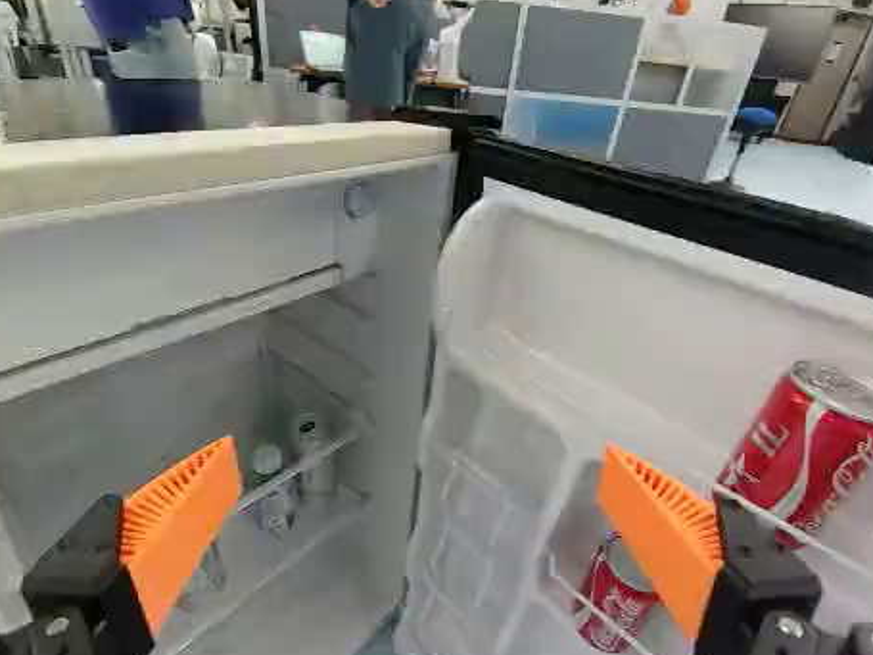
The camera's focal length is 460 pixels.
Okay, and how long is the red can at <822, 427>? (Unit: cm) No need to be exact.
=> 8 centimetres
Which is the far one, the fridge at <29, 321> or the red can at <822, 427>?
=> The fridge
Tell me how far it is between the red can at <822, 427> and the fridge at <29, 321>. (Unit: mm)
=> 465 millimetres
